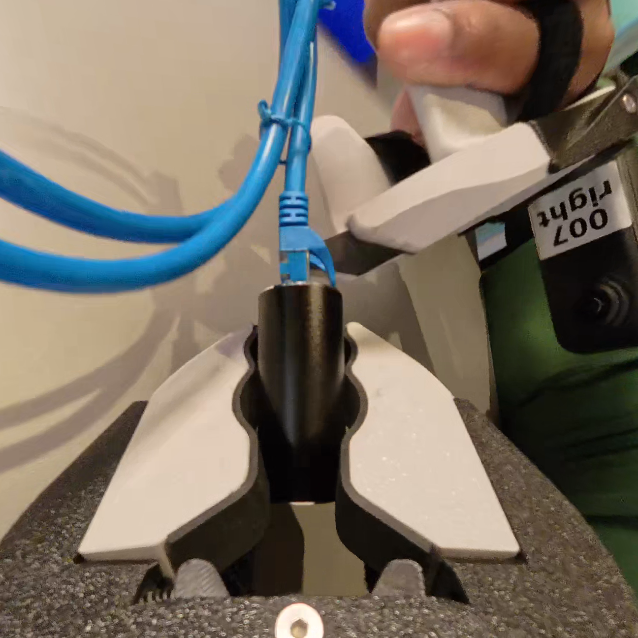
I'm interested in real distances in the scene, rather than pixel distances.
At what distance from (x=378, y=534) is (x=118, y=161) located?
0.563ft

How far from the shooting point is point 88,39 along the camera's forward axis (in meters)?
0.18

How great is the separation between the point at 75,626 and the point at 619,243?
8.80 inches

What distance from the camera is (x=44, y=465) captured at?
0.10 m

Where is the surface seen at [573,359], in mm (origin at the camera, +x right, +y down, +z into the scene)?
(179, 31, 289)

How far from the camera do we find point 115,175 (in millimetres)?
164

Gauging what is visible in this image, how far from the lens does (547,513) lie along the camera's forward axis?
67mm

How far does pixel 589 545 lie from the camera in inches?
2.43

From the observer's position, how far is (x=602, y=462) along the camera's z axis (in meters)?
0.24

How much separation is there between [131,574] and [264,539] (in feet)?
0.32

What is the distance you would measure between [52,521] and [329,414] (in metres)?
0.06

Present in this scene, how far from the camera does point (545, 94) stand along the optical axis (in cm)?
12.6

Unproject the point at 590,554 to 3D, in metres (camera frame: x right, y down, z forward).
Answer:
(0.042, 0.037, 0.060)

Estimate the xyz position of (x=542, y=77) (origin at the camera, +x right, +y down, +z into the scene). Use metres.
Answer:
(0.063, -0.067, 0.124)

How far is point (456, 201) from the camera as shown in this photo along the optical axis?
0.11 metres

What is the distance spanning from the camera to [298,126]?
10.4 cm
